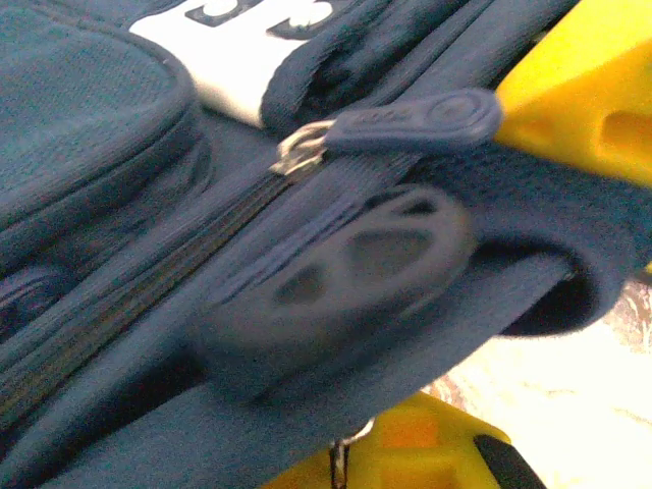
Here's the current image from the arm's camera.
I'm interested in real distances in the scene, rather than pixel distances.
Straight-line distance, point [480, 103] to point [445, 409]: 5.2 cm.
In camera coordinates, point [550, 397] has a depth of 23.1 cm.
Checking point [605, 341] against point [443, 423], the one with less depth is point [443, 423].
The Euclidean distance from point [191, 468] to point [628, 30] measures 8.2 cm.
